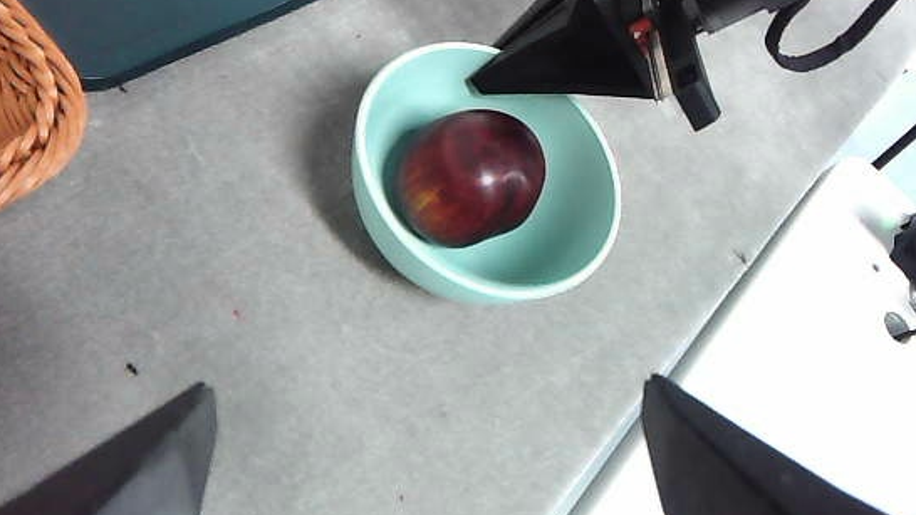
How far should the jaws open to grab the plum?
I'd put it at 65 mm.

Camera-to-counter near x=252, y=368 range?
I'd say 297 mm.

